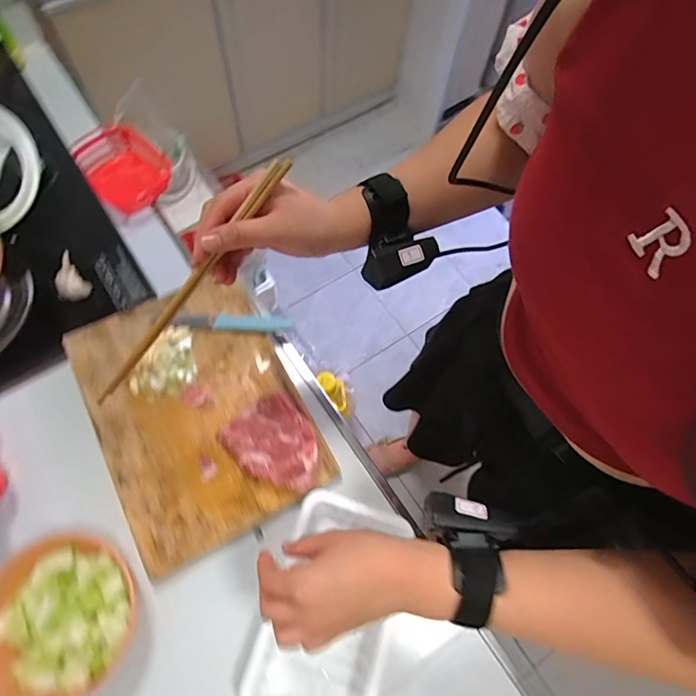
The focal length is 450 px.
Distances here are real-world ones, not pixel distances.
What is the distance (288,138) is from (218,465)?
1.53 meters

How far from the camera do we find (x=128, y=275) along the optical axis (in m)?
0.66

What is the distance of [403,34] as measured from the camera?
1.59 meters

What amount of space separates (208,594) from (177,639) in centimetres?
5.5

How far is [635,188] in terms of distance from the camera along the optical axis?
0.21m

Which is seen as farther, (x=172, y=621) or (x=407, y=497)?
(x=407, y=497)

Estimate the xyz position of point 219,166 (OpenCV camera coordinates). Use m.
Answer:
(-0.459, -0.647, 1.595)

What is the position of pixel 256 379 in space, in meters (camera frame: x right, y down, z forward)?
(-0.119, 0.041, 0.583)

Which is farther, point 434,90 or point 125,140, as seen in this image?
point 434,90

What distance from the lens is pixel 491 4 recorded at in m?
1.48

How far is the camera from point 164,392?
553 millimetres

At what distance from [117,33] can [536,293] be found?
1234 mm

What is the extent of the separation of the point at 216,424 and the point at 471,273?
119.4cm

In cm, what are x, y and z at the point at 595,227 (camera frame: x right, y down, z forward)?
(12.7, -6.2, 23.7)

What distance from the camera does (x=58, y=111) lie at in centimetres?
106.2

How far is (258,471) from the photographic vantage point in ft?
1.66

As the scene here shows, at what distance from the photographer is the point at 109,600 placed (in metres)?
0.45

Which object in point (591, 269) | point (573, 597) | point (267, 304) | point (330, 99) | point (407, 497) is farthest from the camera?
point (330, 99)

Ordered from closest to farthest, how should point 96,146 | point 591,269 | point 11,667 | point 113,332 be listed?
point 591,269, point 11,667, point 113,332, point 96,146

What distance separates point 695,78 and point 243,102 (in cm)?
140.0

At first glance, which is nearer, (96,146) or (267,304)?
(96,146)

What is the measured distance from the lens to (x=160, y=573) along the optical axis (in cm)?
48.3

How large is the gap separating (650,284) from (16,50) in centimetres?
122.4
